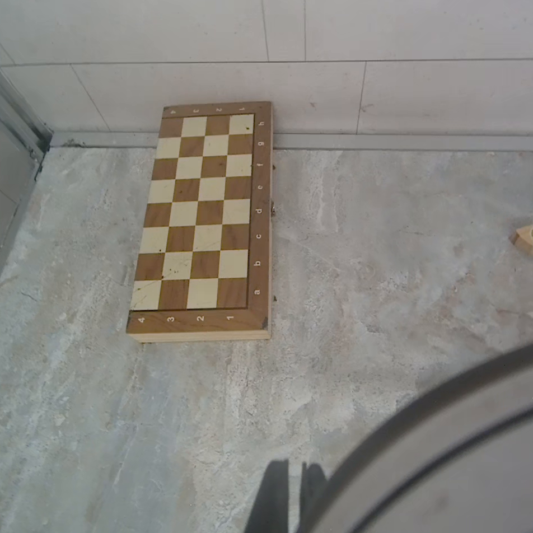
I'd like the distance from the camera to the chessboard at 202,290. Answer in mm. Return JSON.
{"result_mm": 327}
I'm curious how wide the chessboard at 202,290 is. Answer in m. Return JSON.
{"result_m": 0.121}
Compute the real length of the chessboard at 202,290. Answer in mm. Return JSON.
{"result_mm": 242}
